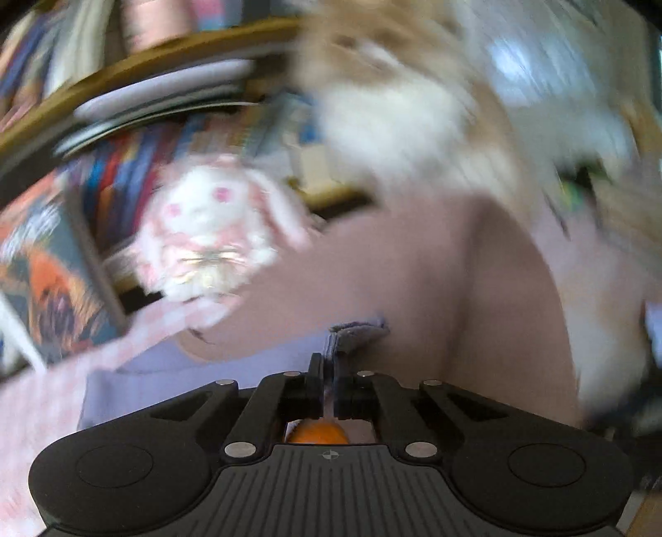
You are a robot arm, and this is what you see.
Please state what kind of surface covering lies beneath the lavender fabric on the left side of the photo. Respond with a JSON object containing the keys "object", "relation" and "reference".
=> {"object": "lavender fabric", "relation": "on", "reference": "pink and white checkered cloth"}
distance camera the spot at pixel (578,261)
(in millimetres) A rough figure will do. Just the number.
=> 307
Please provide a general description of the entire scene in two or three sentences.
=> A black gripper at the bottom of the photo is positioned at a piece of lavender fabric, with a large mauve-brown fabric item behind it. A fluffy orange and white cat sits above, and a white plush rabbit with pink details rests to the left on a pink and white checkered cloth. Shelves filled with books appear in the slightly blurred background.
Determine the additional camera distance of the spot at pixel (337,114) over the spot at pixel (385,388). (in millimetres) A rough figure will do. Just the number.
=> 187
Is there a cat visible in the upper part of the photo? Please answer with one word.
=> Yes
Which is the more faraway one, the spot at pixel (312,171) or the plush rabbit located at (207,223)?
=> spot at pixel (312,171)
